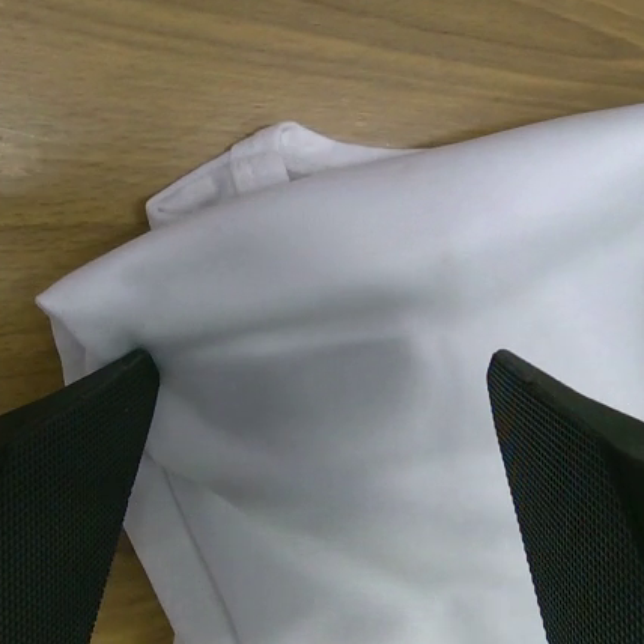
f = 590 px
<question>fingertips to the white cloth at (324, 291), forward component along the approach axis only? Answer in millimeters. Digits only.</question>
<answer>13</answer>
